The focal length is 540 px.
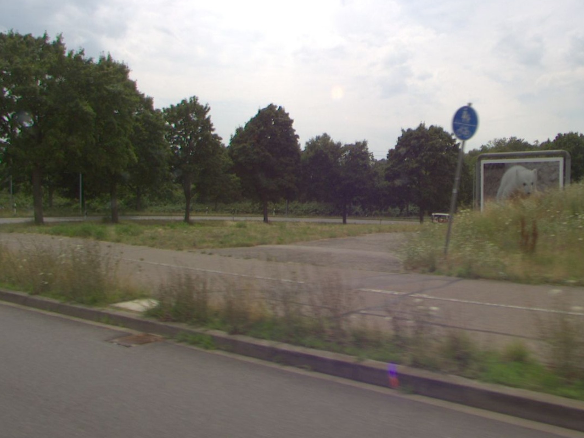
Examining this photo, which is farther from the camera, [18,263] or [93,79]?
[93,79]

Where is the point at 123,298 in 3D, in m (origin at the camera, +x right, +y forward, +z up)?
(-2.28, 7.84, -1.05)

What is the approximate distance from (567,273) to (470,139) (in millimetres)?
2714

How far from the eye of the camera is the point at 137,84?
5095cm

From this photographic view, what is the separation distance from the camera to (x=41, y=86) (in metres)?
34.8

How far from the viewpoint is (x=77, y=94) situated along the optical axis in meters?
36.6

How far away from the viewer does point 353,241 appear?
16.2 m

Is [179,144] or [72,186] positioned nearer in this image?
[179,144]

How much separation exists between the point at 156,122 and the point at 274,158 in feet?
57.0

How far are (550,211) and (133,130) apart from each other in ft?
119

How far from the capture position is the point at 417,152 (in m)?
67.8

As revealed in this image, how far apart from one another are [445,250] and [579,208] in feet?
20.5

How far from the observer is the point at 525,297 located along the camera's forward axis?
270 inches

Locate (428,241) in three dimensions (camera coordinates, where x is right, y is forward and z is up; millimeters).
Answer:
(2825, 10877, -439)

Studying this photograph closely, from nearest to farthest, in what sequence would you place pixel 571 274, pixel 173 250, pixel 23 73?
pixel 571 274 < pixel 173 250 < pixel 23 73

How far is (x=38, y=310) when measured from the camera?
25.8 feet

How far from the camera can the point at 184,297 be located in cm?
650

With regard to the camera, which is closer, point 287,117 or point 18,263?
point 18,263

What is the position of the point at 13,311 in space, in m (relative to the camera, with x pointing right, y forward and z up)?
(-3.76, 7.96, -1.21)

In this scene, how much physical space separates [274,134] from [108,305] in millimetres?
57653

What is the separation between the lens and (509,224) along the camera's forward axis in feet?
46.9

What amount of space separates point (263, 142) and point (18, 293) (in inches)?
2174

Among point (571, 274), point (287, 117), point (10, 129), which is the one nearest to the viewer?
point (571, 274)
